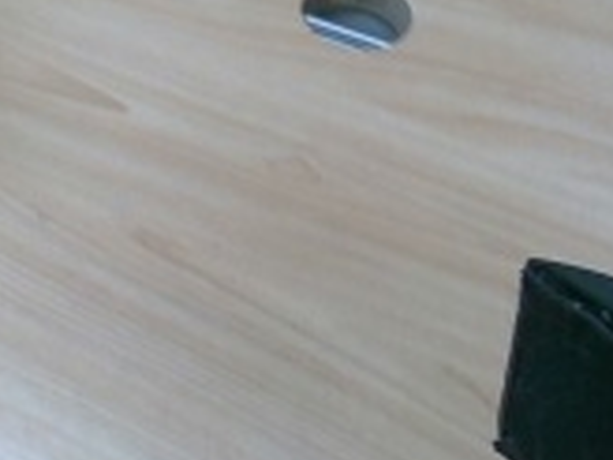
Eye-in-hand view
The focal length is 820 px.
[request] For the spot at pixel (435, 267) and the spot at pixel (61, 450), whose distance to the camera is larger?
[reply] the spot at pixel (435, 267)
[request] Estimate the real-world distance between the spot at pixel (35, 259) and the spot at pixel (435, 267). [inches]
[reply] about 5.6 inches
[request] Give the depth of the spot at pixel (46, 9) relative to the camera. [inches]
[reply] about 14.1 inches
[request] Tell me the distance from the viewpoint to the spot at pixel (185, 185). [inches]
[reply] about 12.2 inches
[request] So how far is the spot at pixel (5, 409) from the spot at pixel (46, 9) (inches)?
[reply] about 7.7 inches
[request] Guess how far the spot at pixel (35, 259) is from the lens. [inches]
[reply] about 11.1 inches
